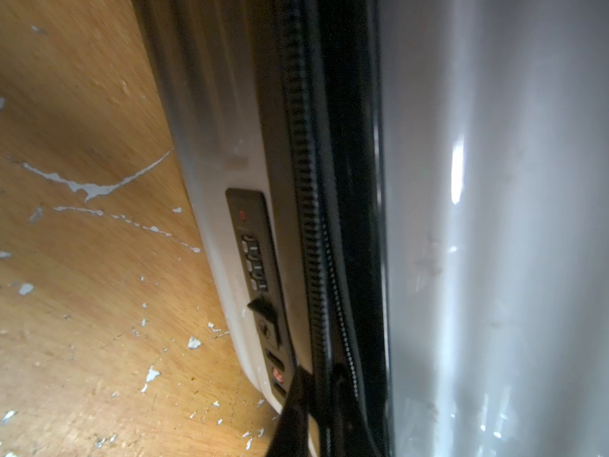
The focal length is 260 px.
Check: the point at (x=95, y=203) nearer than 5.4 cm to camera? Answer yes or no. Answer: no
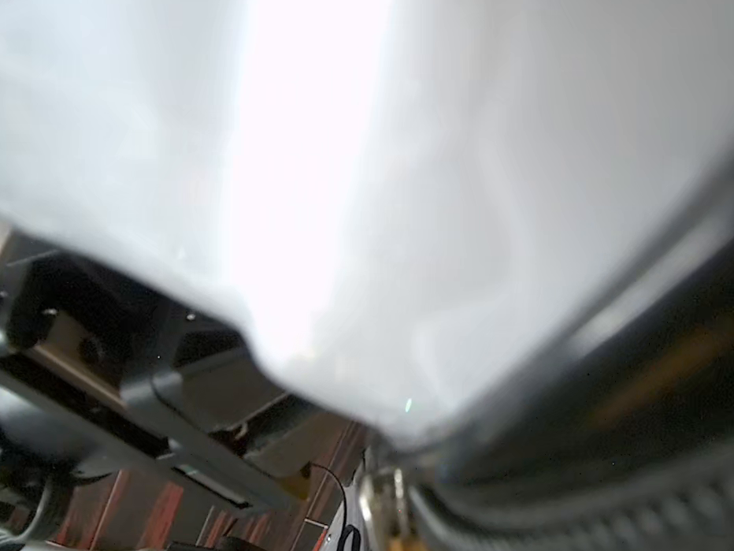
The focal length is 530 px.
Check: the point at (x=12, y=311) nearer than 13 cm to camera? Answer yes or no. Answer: yes
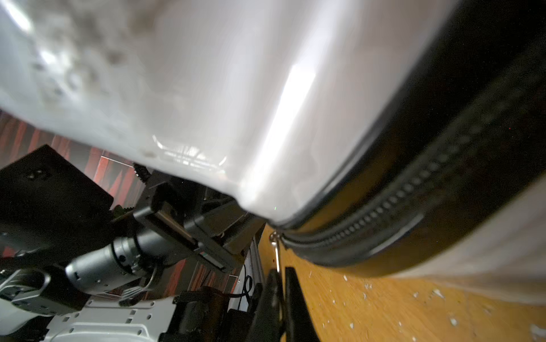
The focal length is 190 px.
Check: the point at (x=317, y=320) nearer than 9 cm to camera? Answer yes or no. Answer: no
